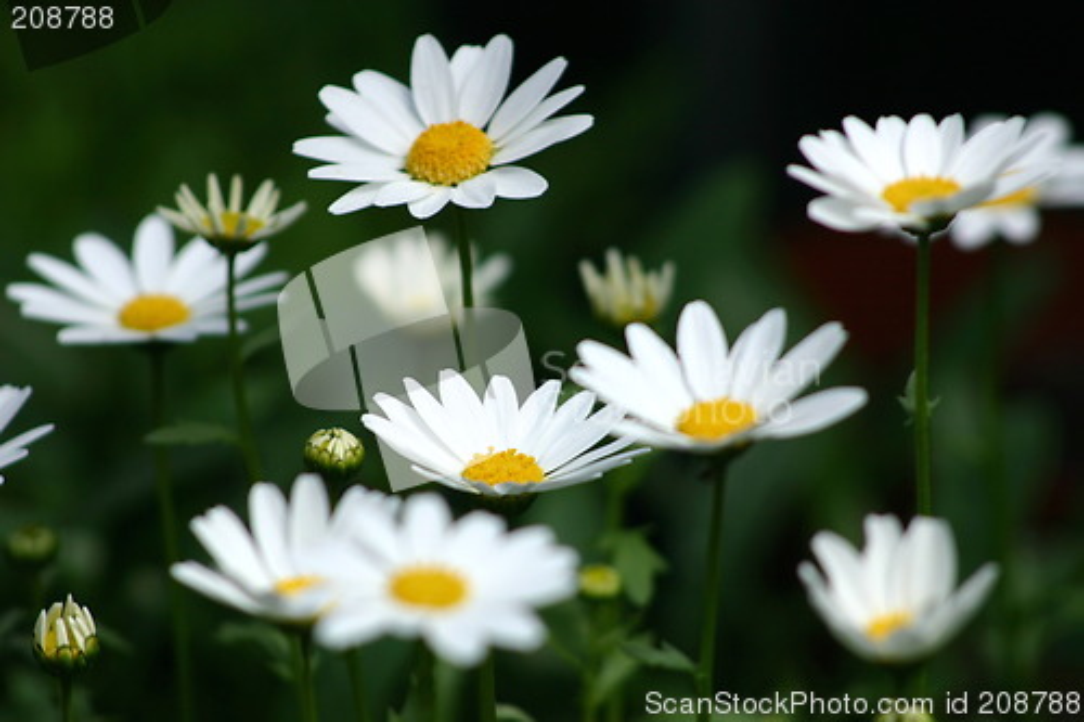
I'd like the real length of the yellow disc floret at (449, 155), please.
Probably 1.5 cm.
Is it the yellow disc floret at (449, 155) or the daisy bud at (627, 289) that's farther from the camera?
The daisy bud, I'd say.
I'm curious how long the white petal at (814, 413) is.
I'd put the white petal at (814, 413) at 1.7 cm.
How far from the camera would you say the green stem at (996, 447) is?
54.4 cm from the camera.
The white daisy flower at (443, 131), length end to end?
5.3 cm or so.
Width across the daisy bud at (627, 289), please.
It's about 1.8 cm across.
Please tell me the depth of the white petal at (814, 413) as seen from the camera.
Roughly 35.3 cm from the viewpoint.
Report the depth value at the green leaf at (191, 434).
The depth is 43.4 cm.
